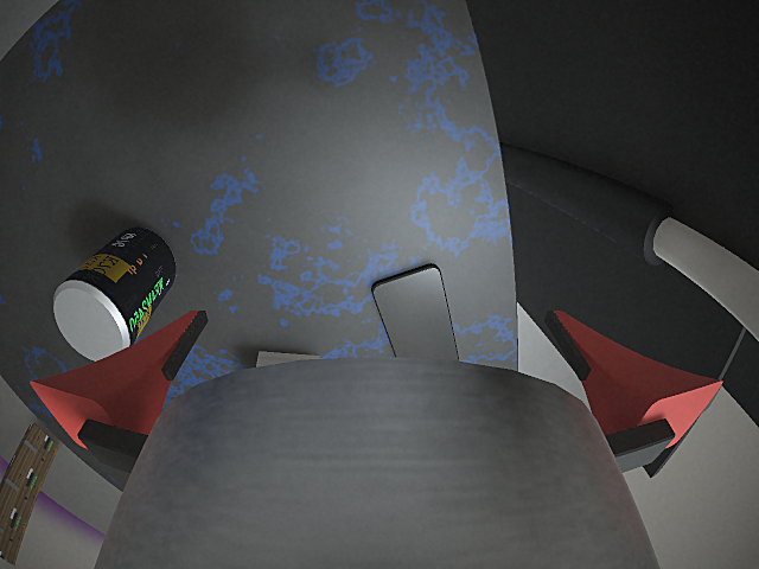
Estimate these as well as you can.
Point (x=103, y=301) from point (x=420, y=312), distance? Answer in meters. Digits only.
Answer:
0.278
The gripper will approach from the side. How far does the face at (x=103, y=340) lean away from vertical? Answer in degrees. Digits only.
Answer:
90
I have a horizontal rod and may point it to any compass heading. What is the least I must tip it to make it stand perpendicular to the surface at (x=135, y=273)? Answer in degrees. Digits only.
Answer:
0
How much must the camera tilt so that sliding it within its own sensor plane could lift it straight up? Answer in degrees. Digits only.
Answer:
59
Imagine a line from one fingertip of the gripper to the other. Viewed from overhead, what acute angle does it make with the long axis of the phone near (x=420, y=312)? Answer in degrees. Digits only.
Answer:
73
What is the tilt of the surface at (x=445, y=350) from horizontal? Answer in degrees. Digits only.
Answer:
0
